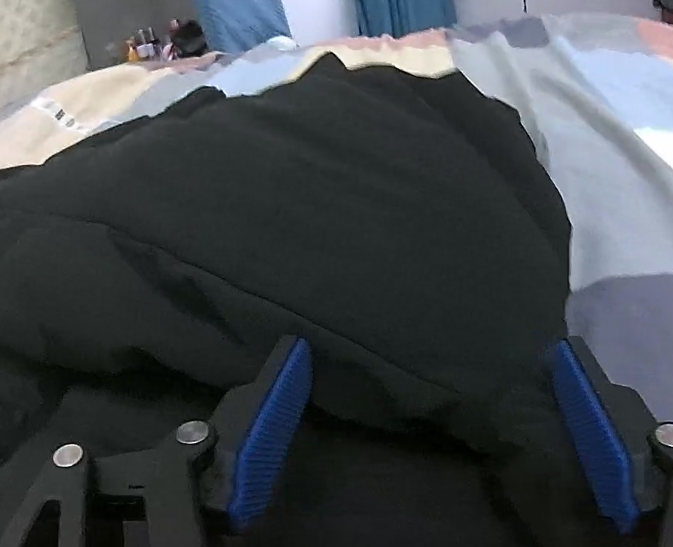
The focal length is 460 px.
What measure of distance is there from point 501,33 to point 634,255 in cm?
46.6

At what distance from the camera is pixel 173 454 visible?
0.07m

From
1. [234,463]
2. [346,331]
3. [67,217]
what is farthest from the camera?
[67,217]

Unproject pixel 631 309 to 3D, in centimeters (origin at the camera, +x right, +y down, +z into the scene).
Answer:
(13.7, 2.0, 18.3)

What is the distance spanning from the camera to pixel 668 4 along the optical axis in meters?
1.25

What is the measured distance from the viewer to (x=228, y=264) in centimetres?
14.9

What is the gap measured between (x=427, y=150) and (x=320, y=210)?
4.6 centimetres

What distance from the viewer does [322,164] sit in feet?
0.53

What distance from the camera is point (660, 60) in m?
0.41

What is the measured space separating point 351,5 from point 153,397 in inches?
73.91

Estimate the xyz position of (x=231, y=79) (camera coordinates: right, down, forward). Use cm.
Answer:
(-16.2, -27.4, 61.2)

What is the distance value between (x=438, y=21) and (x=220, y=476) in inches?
78.86

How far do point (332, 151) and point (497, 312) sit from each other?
83 mm

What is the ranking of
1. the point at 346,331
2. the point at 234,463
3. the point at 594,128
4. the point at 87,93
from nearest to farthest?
the point at 234,463
the point at 346,331
the point at 594,128
the point at 87,93

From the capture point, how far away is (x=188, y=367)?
145mm

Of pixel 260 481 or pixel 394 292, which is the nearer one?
pixel 260 481

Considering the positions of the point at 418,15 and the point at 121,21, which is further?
the point at 418,15

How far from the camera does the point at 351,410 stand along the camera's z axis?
13.3cm

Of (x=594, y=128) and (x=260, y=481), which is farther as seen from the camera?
(x=594, y=128)

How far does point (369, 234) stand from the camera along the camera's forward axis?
148mm

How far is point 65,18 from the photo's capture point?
34.76 inches

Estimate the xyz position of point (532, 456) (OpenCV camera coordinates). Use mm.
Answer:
(52, 52, 111)
